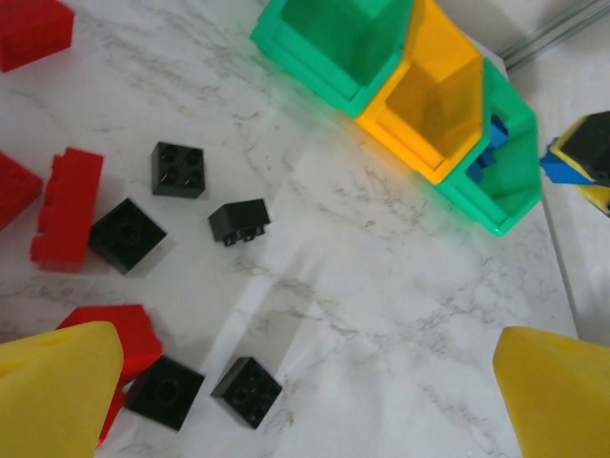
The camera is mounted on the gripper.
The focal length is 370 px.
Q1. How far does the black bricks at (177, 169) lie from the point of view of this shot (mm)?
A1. 245 millimeters

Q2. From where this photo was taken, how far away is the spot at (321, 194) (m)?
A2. 0.342 meters

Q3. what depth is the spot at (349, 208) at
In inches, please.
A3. 14.1 inches

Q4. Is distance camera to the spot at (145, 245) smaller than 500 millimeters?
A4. yes

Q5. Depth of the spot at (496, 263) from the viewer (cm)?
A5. 48.4 centimeters

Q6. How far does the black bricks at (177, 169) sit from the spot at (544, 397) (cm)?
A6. 22.6 centimeters

